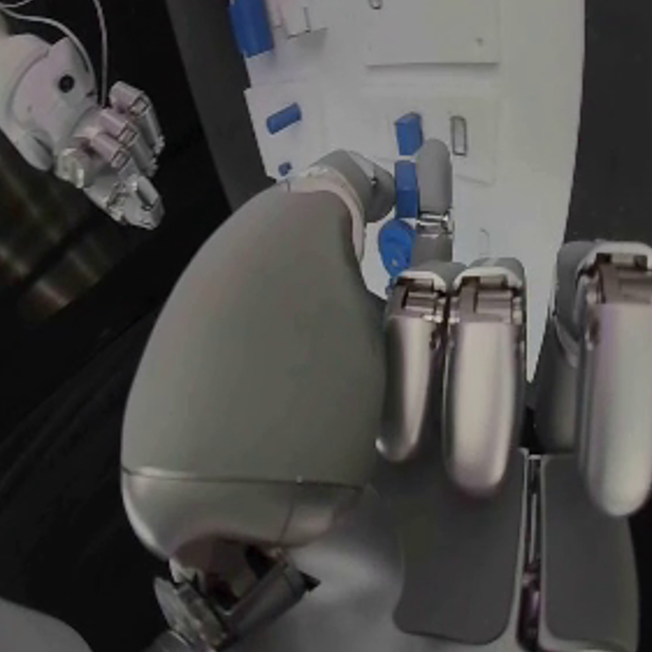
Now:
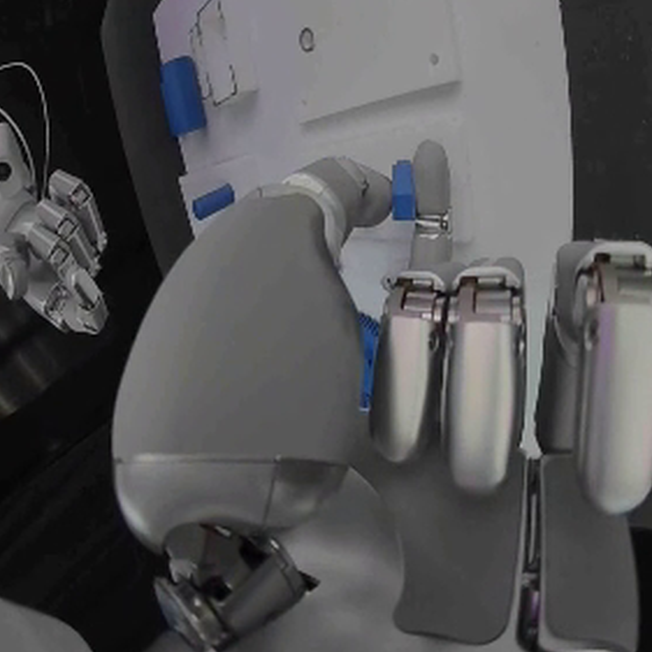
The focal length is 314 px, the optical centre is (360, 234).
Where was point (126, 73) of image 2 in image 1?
out of view
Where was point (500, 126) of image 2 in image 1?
[526, 105]
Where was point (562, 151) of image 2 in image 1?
[571, 136]
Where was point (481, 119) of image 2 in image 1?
[512, 96]
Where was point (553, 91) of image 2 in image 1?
[570, 90]
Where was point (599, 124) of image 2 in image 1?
[603, 123]
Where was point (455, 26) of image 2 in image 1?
[500, 19]
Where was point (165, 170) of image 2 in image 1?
[229, 80]
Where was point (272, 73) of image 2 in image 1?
[341, 18]
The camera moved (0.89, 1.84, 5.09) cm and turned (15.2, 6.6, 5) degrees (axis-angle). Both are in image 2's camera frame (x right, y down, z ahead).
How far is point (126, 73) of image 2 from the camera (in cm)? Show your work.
Match in image 1: out of view, so can't triangulate
Estimated depth ≈ 39.2 cm
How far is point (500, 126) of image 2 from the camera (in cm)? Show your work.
Match in image 1: (526, 105)
Lens distortion: too large to triangulate
Estimated depth ≈ 13.4 cm
